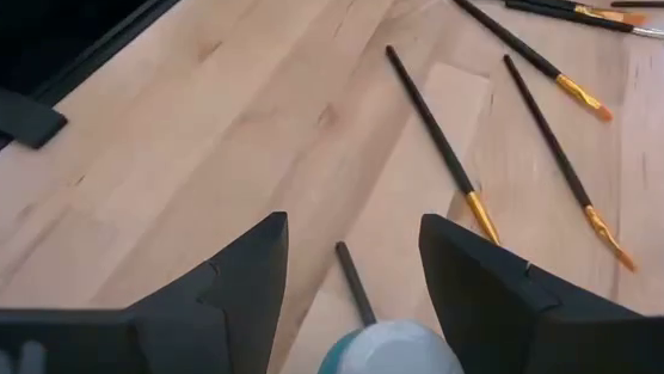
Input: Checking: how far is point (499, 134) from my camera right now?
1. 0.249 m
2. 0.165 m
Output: 1
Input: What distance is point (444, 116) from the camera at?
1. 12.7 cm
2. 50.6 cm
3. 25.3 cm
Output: 3
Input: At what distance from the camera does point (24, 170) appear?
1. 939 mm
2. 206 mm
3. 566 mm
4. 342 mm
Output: 2
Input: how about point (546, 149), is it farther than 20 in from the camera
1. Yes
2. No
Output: 2
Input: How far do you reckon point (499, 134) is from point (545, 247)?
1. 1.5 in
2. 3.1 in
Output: 2
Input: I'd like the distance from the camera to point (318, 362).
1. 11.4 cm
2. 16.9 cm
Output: 2
